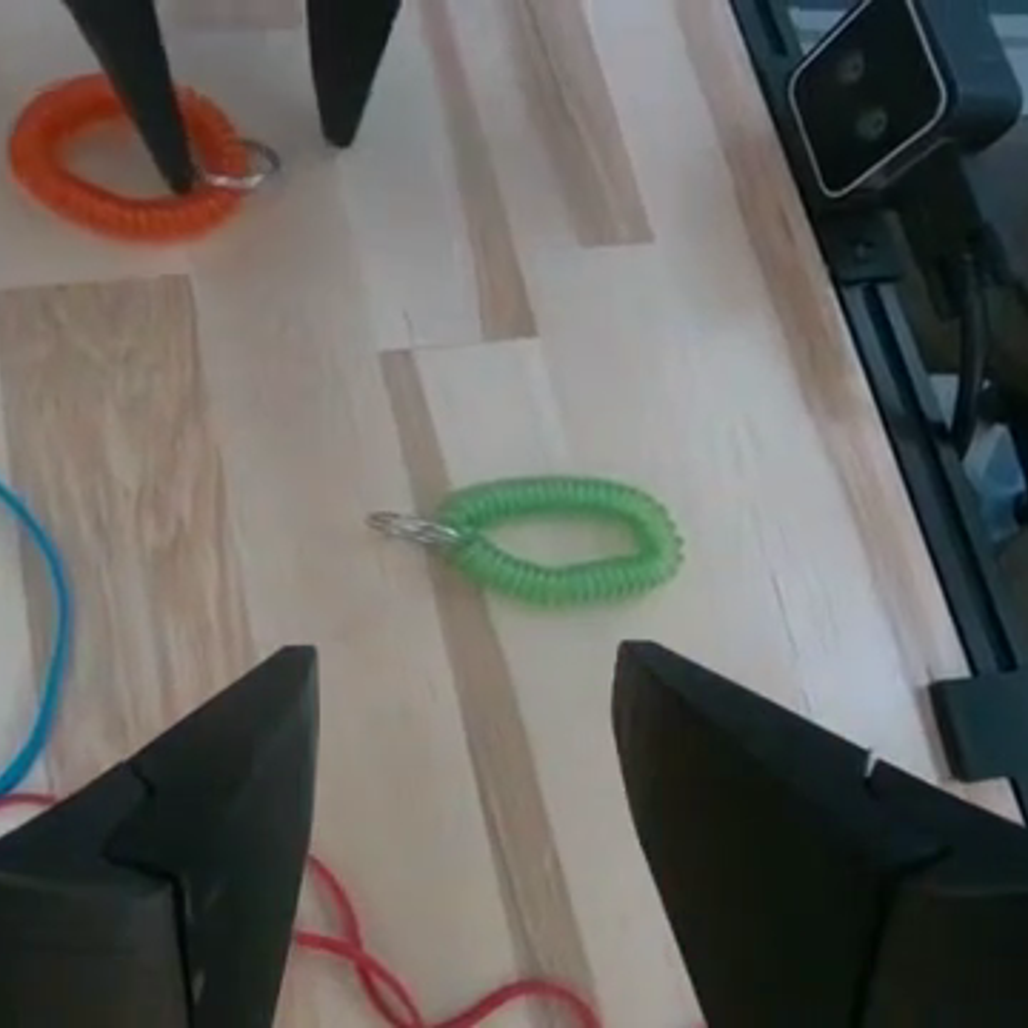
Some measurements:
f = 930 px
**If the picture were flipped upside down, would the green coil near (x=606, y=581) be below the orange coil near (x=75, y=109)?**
No.

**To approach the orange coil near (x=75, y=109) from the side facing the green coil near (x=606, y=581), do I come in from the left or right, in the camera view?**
Right.

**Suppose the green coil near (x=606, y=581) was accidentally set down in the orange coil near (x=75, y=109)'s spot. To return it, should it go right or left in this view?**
Right.

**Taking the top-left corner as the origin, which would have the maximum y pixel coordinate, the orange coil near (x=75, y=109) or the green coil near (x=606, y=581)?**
The green coil.

